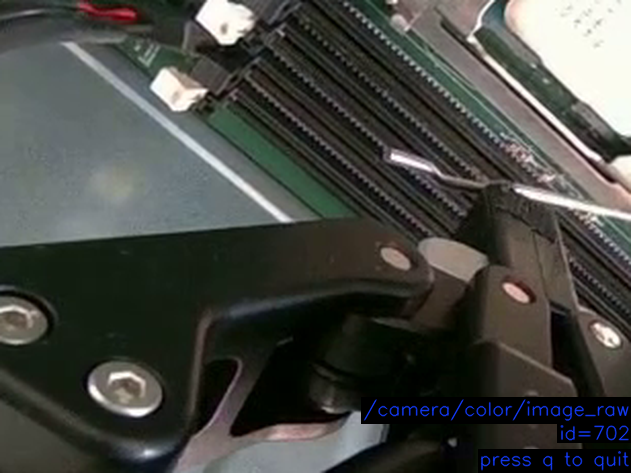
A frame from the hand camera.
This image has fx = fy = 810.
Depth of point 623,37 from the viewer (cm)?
15.2
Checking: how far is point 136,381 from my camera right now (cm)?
7.7
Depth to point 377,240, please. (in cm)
11.9
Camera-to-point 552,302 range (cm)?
12.5
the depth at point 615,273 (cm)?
18.3
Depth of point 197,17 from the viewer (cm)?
16.9
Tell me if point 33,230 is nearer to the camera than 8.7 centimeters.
No.
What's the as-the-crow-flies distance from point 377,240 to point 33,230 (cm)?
7.4
